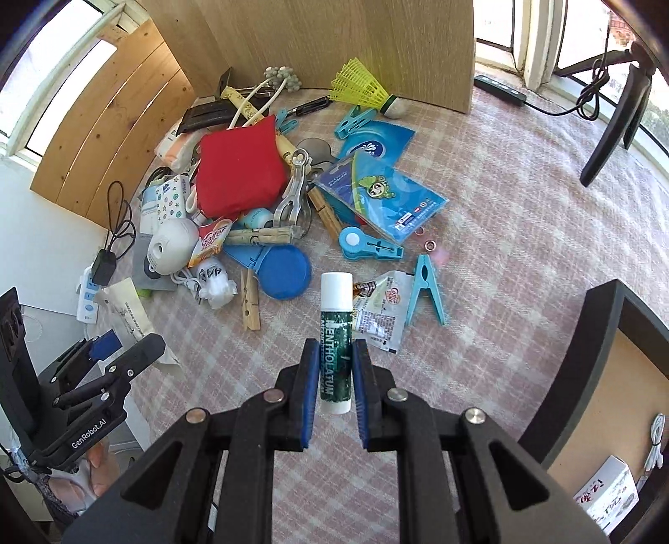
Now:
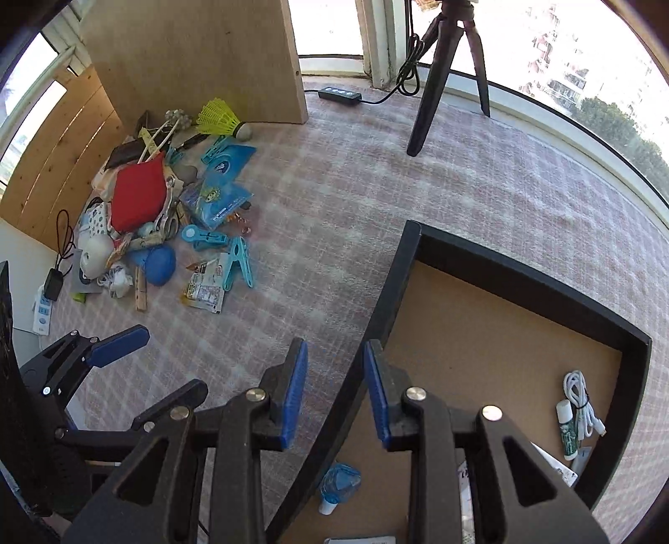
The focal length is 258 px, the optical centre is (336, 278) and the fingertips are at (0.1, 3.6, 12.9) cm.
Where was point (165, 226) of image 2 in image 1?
[296, 221]
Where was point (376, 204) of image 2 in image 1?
[565, 239]
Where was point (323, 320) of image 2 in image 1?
[517, 367]
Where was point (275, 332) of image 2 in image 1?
[468, 379]
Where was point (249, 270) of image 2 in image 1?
[442, 302]
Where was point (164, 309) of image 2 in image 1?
[295, 335]
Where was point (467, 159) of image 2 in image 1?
[622, 199]
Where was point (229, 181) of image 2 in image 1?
[395, 172]
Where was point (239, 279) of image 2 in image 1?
[423, 310]
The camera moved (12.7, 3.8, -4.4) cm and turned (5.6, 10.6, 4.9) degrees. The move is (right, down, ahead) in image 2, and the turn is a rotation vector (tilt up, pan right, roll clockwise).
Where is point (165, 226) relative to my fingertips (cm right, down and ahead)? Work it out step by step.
Same point in image 1: (296, 221)
Lens distortion: too large to triangulate
Estimated depth ≈ 25.3 cm
Right of the camera ≈ -20.3 cm
Down from the camera ≈ -6.2 cm
From the fingertips = (right, down, depth) − fingertips = (-20.3, -6.2, 25.3) − (0.1, 3.6, 12.9) = (-20.4, -9.8, 12.4) cm
Between the fingers? no
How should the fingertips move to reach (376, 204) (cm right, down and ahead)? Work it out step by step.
Same point in image 1: (565, 239)
Lens distortion: too large to triangulate
Estimated depth ≈ 23.8 cm
Right of the camera ≈ 3.8 cm
Down from the camera ≈ -7.1 cm
From the fingertips = (right, down, depth) − fingertips = (3.8, -7.1, 23.8) − (0.1, 3.6, 12.9) = (3.7, -10.7, 10.9) cm
Between the fingers? no
